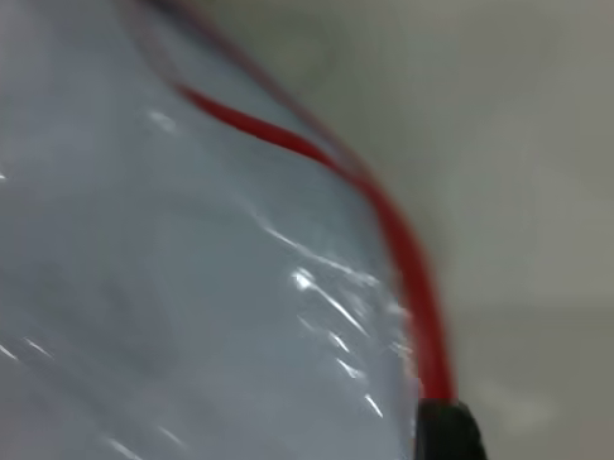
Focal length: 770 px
<question>Camera-to-surface at (557,233) range? Answer in m.</question>
<answer>0.284 meters</answer>
<question>If I'm looking through this camera, how far away is the surface at (594,24)? Answer in m.</question>
<answer>0.296 meters</answer>
<question>Need depth of the surface at (298,195) from the camera. Answer in m.</question>
<answer>0.299 meters</answer>
<question>i need the depth for the surface at (552,430)
Answer in m.</question>
<answer>0.272 meters</answer>
<question>Estimate the distance from the camera to the surface at (565,444). Answer in m.</question>
<answer>0.271 meters</answer>
<question>how far apart the surface at (183,143) and the surface at (298,195)
Answer in m.</question>
<answer>0.052 meters</answer>
<question>depth of the surface at (183,143)
Answer in m.</question>
<answer>0.309 meters</answer>
<question>Could you estimate how far the surface at (465,215) is from the camera? Answer in m.</question>
<answer>0.290 meters</answer>
